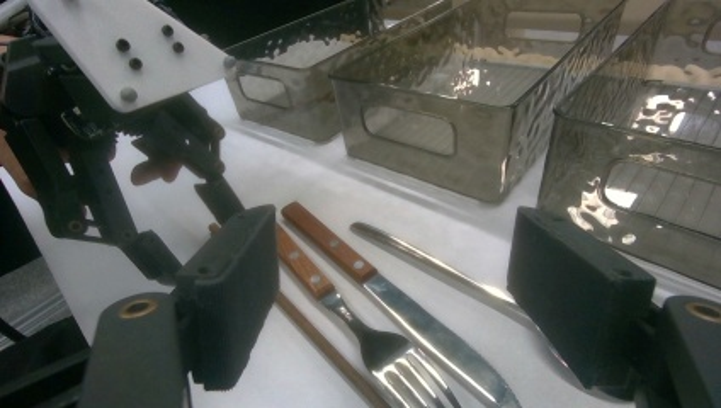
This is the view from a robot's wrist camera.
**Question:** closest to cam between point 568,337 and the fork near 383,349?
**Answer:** point 568,337

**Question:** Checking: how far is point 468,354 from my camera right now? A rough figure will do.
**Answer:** around 18 cm

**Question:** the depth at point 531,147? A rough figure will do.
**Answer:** around 27 cm

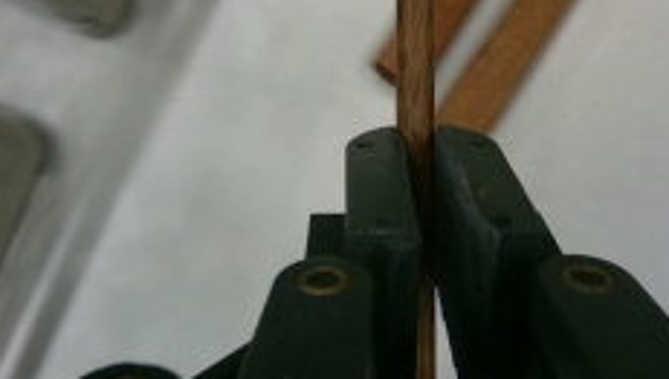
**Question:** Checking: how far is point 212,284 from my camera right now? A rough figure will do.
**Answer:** around 19 cm

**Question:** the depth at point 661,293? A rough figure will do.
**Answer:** around 18 cm

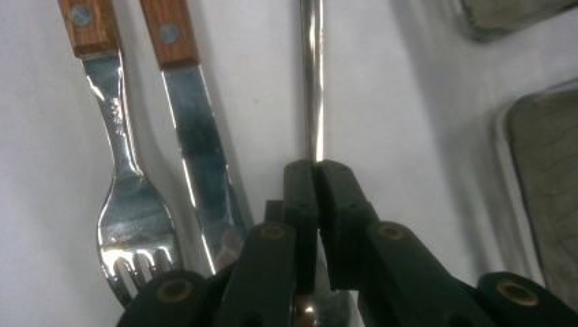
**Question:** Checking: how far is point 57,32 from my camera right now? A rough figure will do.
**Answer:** around 10 cm

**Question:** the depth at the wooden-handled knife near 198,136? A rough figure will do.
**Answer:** around 10 cm

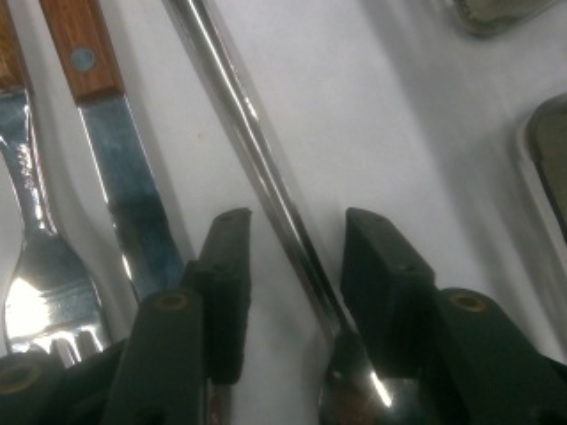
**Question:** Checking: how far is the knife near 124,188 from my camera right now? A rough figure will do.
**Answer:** around 10 cm

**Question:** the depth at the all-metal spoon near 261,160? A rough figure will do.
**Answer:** around 11 cm

